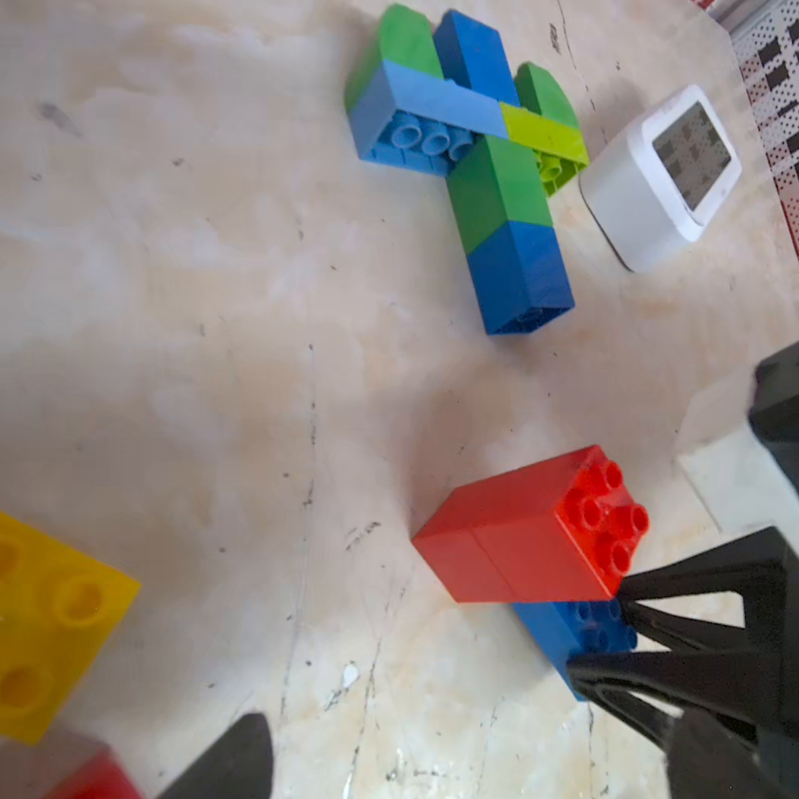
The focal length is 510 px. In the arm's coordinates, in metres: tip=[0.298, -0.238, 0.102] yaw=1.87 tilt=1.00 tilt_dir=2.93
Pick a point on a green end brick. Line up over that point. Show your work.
Green end brick: at (495, 187)
Where the gripper would land: (296, 706)
Gap right in the picture ≈ 0.052 m
Gap up in the picture ≈ 0.197 m
Picture right, in the arm's axes = (cos(yaw), sin(yaw)) = (cos(1.87), sin(1.87)) = (-0.295, 0.956)
Picture up, in the arm's axes = (-sin(yaw), cos(yaw)) = (-0.956, -0.295)
Move = gap right × picture right + gap up × picture up = 0.052 × (-0.295, 0.956) + 0.197 × (-0.956, -0.295) = (-0.204, -0.008) m
New position = tip + move = (0.298, -0.238) + (-0.204, -0.008) = (0.094, -0.246) m
Length of the move = √((-0.204)² + (-0.008)²) = 0.204 m
Lined up before the move (within 0.02 m)? 0.204 ≥ 0.02, so no
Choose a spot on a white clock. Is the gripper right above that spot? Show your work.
White clock: at (662, 174)
Where the gripper would land: (296, 706)
Gap right in the picture ≈ 0.164 m
Gap up in the picture ≈ 0.260 m
Picture right, in the arm's axes = (cos(yaw), sin(yaw)) = (cos(1.87), sin(1.87)) = (-0.295, 0.956)
Picture up, in the arm's axes = (-sin(yaw), cos(yaw)) = (-0.956, -0.295)
Move = gap right × picture right + gap up × picture up = 0.164 × (-0.295, 0.956) + 0.260 × (-0.956, -0.295) = (-0.297, 0.080) m
New position = tip + move = (0.298, -0.238) + (-0.297, 0.080) = (0.001, -0.158) m
Length of the move = √((-0.297)² + 0.080²) = 0.308 m
Lined up (within 0.02 m)? 0.308 ≥ 0.02, so no
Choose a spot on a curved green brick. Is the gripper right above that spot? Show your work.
Curved green brick: at (540, 91)
Where the gripper would land: (296, 706)
Gap right in the picture ≈ 0.079 m
Gap up in the picture ≈ 0.269 m
Picture right, in the arm's axes = (cos(yaw), sin(yaw)) = (cos(1.87), sin(1.87)) = (-0.295, 0.956)
Picture up, in the arm's axes = (-sin(yaw), cos(yaw)) = (-0.956, -0.295)
Move = gap right × picture right + gap up × picture up = 0.079 × (-0.295, 0.956) + 0.269 × (-0.956, -0.295) = (-0.280, -0.004) m
New position = tip + move = (0.298, -0.238) + (-0.280, -0.004) = (0.018, -0.242) m
Length of the move = √((-0.280)² + (-0.004)²) = 0.280 m
Lined up (within 0.02 m)? 0.280 ≥ 0.02, so no
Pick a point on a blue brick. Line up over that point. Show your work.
Blue brick: at (515, 263)
Where the gripper would land: (296, 706)
Gap right in the picture ≈ 0.065 m
Gap up in the picture ≈ 0.166 m
Picture right, in the arm's axes = (cos(yaw), sin(yaw)) = (cos(1.87), sin(1.87)) = (-0.295, 0.956)
Picture up, in the arm's axes = (-sin(yaw), cos(yaw)) = (-0.956, -0.295)
Move = gap right × picture right + gap up × picture up = 0.065 × (-0.295, 0.956) + 0.166 × (-0.956, -0.295) = (-0.178, 0.013) m
New position = tip + move = (0.298, -0.238) + (-0.178, 0.013) = (0.120, -0.225) m
Length of the move = √((-0.178)² + 0.013²) = 0.178 m
Lined up before the move (within 0.02 m)? 0.178 ≥ 0.02, so no
